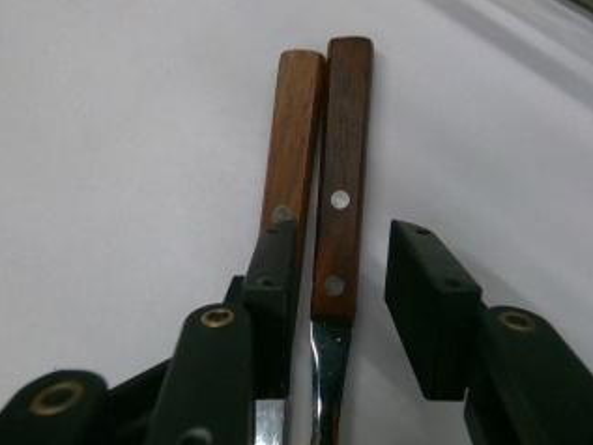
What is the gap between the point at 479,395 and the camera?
0.07 meters

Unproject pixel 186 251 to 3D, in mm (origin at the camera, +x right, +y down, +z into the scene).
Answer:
(-36, 10, 135)

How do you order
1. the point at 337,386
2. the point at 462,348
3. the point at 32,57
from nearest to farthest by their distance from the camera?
the point at 462,348
the point at 337,386
the point at 32,57

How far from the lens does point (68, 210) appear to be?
143 millimetres

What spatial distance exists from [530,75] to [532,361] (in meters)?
0.12

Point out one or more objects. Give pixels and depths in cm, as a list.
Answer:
- lighter-handled knife [290,139]: 13.1 cm

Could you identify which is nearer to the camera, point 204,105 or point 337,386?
point 337,386

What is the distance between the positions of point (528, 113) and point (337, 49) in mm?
68

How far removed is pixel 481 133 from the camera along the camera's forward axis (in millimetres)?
135

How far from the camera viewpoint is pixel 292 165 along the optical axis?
129mm

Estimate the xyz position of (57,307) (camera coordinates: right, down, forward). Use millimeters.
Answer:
(-79, 28, 134)

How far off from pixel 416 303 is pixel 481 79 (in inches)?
3.85

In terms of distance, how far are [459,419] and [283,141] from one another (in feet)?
0.32

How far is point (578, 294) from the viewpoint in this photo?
11.9 centimetres

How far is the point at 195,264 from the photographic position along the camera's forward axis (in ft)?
0.44

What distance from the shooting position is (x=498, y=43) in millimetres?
144

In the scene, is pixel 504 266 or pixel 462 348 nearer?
pixel 462 348

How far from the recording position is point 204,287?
13.1cm
